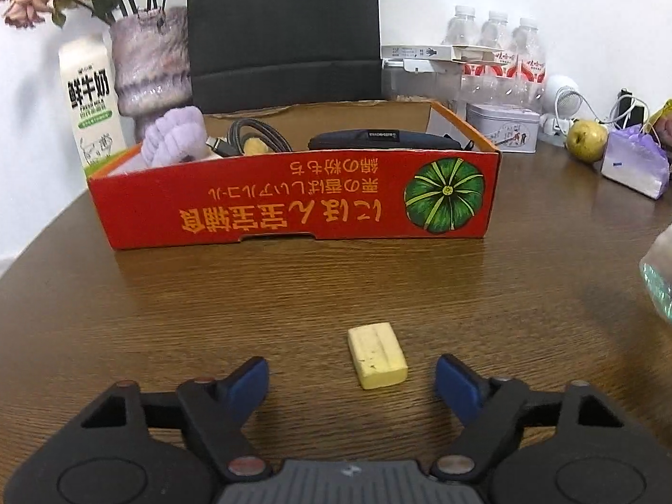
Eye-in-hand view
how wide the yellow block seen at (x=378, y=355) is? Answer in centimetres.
It's about 2.4 centimetres across.

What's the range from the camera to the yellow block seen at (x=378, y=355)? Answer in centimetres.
Approximately 16.0 centimetres.

